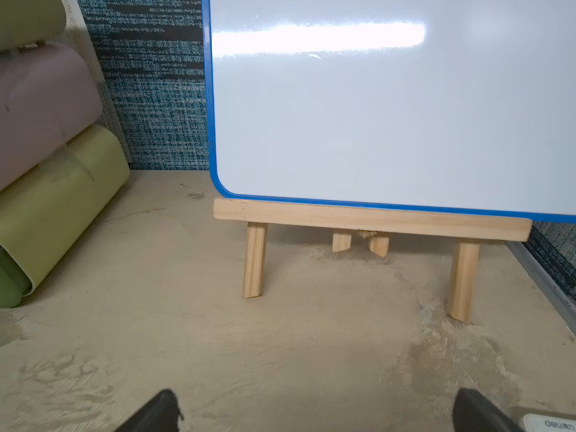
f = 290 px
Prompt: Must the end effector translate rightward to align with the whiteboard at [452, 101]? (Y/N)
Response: Y

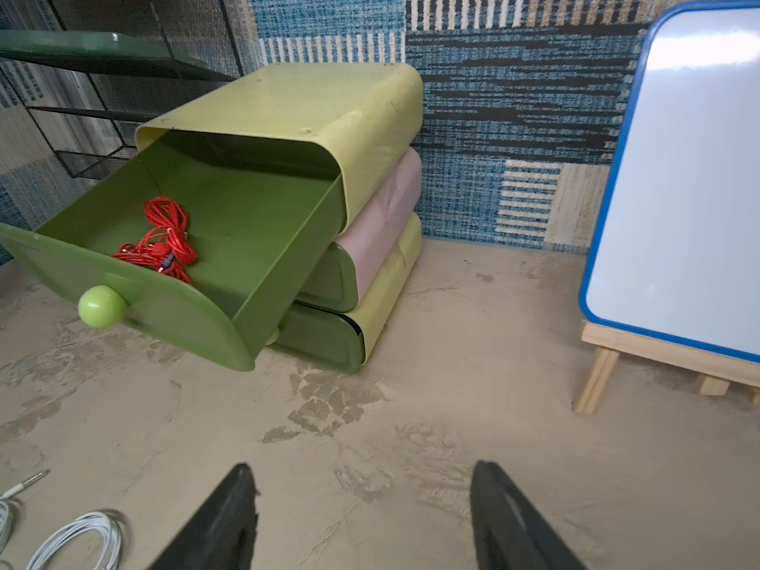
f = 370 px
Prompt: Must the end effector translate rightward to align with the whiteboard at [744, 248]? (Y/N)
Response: Y

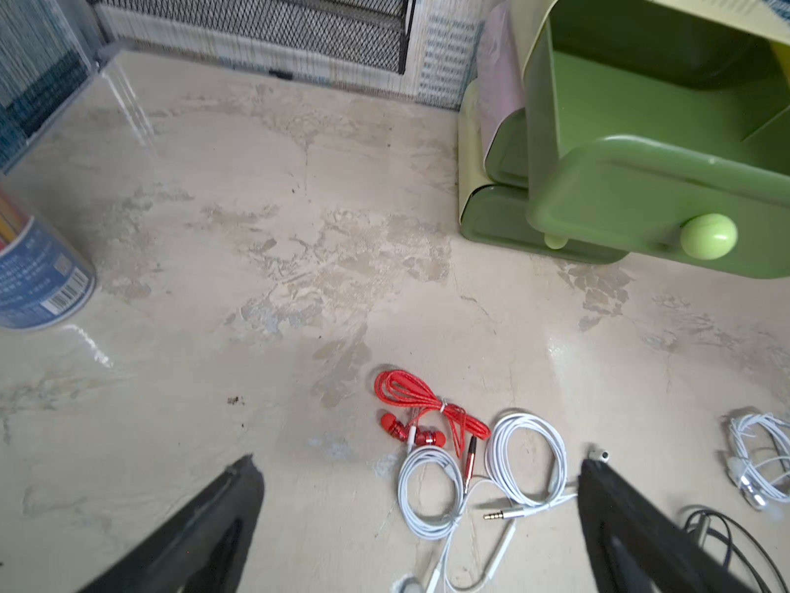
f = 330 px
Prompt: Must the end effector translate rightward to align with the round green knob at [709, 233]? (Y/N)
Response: Y

